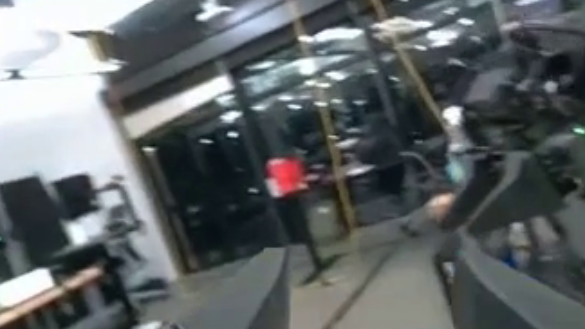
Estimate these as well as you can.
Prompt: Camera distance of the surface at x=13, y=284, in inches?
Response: The z-distance from the camera to the surface at x=13, y=284 is 141.0 in.

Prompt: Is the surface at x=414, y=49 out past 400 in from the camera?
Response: No.

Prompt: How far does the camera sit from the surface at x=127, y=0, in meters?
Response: The surface at x=127, y=0 sits 4.851 m from the camera.

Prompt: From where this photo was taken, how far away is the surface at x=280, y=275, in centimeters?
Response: The camera is separated from the surface at x=280, y=275 by 9.0 cm.

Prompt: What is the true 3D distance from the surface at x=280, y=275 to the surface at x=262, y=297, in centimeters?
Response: The Euclidean distance from the surface at x=280, y=275 to the surface at x=262, y=297 measures 0.8 cm.

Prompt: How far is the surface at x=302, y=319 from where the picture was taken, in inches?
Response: From where the picture was taken, the surface at x=302, y=319 is about 157.6 in away.

